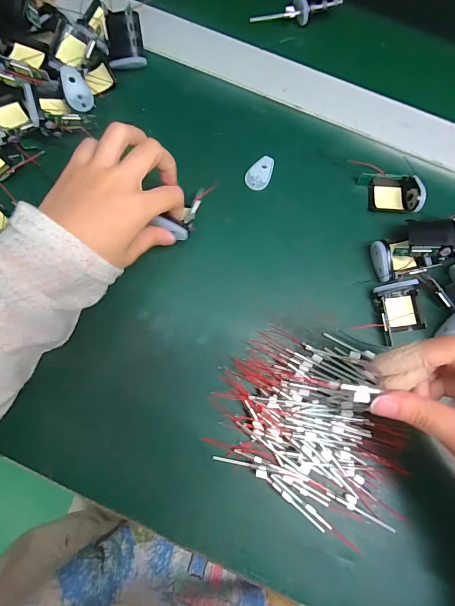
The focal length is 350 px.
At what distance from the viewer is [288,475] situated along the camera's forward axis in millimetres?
279

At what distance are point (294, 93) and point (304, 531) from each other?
0.395m

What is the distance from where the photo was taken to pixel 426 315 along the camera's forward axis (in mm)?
308

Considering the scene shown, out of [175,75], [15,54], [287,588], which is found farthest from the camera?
[175,75]

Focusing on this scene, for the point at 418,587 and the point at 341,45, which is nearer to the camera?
the point at 418,587

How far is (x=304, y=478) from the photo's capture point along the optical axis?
28.0 centimetres

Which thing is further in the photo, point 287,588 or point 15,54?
point 15,54

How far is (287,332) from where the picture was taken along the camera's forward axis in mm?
310

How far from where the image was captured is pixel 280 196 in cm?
33.7

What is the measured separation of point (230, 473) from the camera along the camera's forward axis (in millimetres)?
281

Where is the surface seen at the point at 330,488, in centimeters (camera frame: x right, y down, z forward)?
(8.2, 14.7, 28.0)

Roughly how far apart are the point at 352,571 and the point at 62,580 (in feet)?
0.689

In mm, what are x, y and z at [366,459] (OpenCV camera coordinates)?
(109, 124, 280)

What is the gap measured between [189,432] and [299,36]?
0.434m

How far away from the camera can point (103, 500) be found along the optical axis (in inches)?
10.82

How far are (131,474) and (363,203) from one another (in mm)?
315

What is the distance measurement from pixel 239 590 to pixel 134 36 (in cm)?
49.3

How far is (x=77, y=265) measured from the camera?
22.4cm

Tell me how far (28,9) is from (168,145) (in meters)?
0.179

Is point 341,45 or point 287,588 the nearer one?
point 287,588

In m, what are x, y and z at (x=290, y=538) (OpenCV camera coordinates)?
(0.049, 0.184, 0.275)

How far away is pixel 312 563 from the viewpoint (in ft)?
0.898

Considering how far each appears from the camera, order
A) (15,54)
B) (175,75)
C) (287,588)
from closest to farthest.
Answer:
(287,588) < (15,54) < (175,75)
